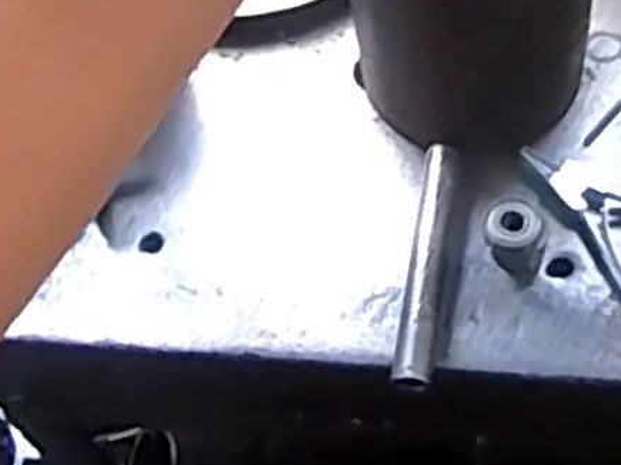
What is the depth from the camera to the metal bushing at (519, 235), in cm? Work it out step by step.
Edge pixels: (517, 198), (517, 281)
Physical size across the view ≈ 4.4 cm
Apparent size = 281 − 198 = 83 px
Focal length ≈ 1070 px
Depth = focal length × physical size / apparent size = 1070 × 4.4 / 83 = 56.7 cm
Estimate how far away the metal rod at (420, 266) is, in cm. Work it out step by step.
Edge pixels: (448, 148), (409, 387)
Physical size across the view ≈ 12.7 cm
Apparent size = √((448 − 409)² + (387 − 148)²) = 242 px
Depth = focal length × physical size / apparent size = 1070 × 12.7 / 242 = 56.2 cm
